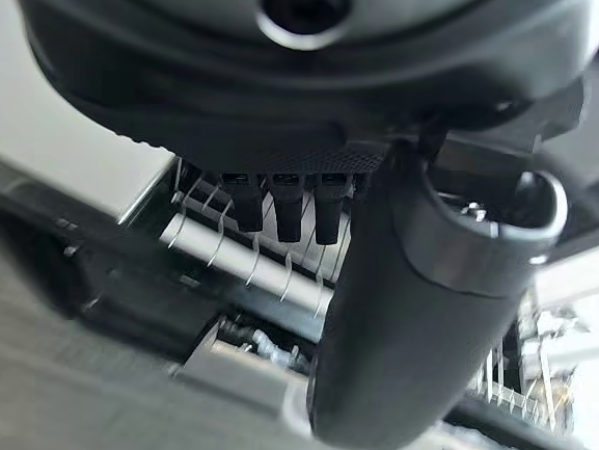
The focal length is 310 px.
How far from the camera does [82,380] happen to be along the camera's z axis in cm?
54.0

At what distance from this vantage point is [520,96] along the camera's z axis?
47mm

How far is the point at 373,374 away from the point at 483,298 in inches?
1.15

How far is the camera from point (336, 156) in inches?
2.91

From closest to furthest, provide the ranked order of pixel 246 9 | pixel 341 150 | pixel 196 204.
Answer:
pixel 246 9, pixel 341 150, pixel 196 204

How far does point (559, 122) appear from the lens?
0.051 m

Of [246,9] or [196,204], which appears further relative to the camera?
[196,204]

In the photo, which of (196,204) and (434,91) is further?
(196,204)

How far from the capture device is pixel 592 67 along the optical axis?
10.30 inches

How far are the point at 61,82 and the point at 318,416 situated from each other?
9.4cm

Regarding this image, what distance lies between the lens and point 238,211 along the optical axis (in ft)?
0.490

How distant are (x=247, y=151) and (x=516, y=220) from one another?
53mm

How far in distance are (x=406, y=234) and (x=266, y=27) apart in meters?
0.037

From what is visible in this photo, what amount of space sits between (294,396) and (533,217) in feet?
0.523

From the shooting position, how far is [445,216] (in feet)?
0.157

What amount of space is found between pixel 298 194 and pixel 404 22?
10.8 cm

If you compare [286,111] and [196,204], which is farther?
[196,204]

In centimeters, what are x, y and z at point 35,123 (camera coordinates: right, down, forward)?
(-12.9, -5.0, 16.1)

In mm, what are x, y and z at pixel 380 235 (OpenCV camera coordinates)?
(14, 2, 55)

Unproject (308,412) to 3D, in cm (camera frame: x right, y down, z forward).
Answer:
(0.3, 5.7, 9.4)

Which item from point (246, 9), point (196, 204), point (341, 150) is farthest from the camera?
point (196, 204)

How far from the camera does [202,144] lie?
65mm

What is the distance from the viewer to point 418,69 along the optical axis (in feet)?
0.144
